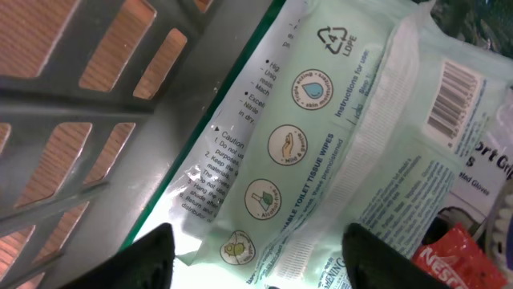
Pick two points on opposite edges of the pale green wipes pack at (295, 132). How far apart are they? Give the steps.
Actual size: about 3.2 cm
Endpoints: (261, 116), (342, 155)
Apparent size = sqrt((342 - 261)^2 + (155 - 116)^2) = 90 px
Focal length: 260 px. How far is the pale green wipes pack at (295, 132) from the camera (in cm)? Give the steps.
Distance = focal length * actual size / apparent size = 260 * 3.2 / 90 = 9.2 cm
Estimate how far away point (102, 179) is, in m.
0.098
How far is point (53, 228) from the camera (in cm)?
8.9
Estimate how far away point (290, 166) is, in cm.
9.3
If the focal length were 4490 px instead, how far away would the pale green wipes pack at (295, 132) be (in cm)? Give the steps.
Distance = focal length * actual size / apparent size = 4490 * 3.2 / 90 = 159.6 cm
